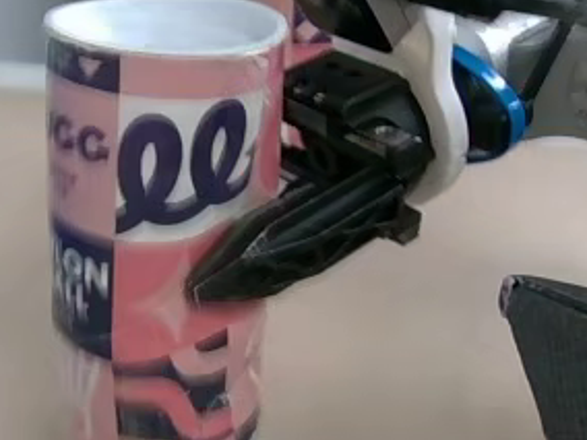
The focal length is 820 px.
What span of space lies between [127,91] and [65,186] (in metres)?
0.041

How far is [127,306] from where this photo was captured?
25.3 centimetres

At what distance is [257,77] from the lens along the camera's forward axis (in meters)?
0.235

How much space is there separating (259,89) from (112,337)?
93 millimetres

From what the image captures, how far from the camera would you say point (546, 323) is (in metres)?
0.100

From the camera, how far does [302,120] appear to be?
29.9cm

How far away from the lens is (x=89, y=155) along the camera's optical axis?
0.235m

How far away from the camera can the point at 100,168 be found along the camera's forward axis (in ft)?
0.772

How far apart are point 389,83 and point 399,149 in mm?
27

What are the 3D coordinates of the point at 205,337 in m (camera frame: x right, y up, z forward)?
(-0.029, -0.039, 0.266)

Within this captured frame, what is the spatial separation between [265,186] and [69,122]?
0.065 m

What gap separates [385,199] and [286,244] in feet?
0.155

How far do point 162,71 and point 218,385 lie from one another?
0.372 feet

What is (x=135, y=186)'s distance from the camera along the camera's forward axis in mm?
236

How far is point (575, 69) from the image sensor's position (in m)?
0.338

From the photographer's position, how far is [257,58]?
9.15 inches

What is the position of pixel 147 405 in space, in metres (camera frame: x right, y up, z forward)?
(-0.050, -0.063, 0.271)

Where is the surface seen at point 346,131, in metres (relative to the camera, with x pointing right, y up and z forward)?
(0.018, 0.031, 0.287)
